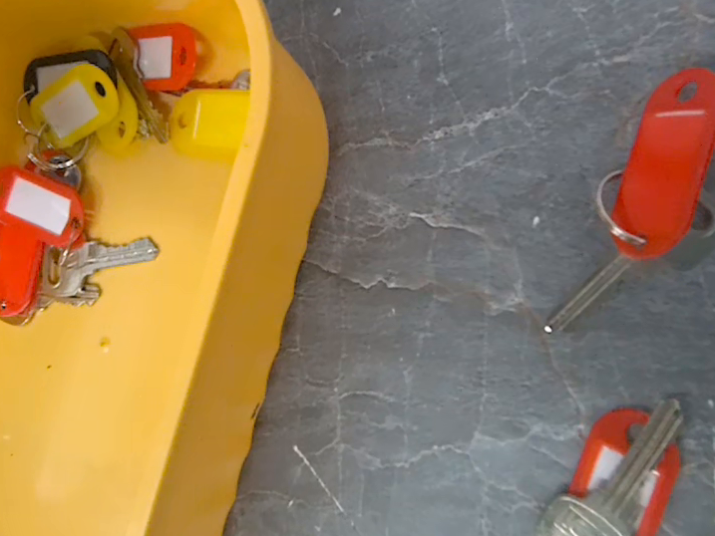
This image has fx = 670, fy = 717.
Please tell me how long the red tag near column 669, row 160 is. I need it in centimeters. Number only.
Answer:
5.0
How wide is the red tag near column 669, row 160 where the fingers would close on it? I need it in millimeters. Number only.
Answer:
19
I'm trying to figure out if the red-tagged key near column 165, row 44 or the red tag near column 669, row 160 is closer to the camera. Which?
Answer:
red tag
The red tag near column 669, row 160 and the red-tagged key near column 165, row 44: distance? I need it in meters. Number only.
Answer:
0.171
